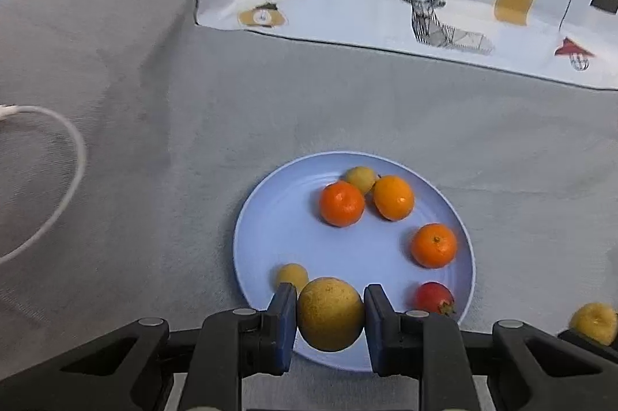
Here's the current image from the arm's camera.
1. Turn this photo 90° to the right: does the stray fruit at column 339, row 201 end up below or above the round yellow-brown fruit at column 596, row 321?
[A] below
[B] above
B
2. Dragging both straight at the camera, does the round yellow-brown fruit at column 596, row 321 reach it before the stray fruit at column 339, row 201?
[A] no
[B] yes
B
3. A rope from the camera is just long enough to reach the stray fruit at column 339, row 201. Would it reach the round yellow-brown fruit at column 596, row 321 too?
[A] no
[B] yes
B
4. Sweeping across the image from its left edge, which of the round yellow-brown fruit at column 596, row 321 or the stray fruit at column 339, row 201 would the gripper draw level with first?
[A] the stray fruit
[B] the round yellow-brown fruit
A
